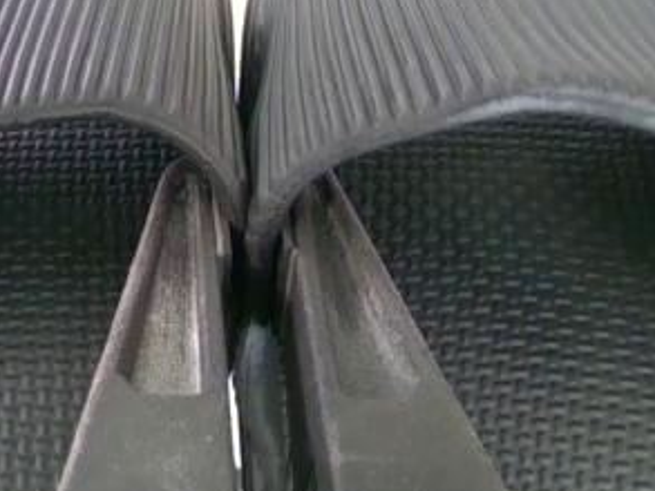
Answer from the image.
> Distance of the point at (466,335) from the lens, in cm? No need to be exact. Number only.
11
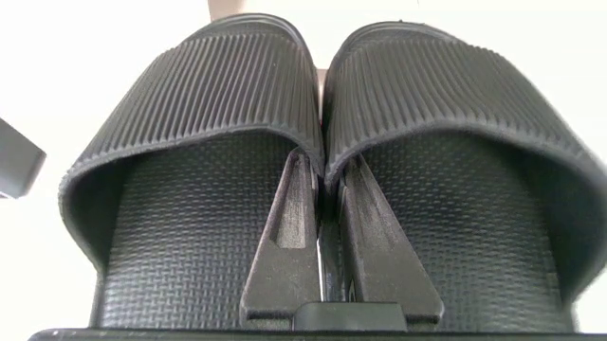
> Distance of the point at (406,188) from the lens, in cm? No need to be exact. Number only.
11
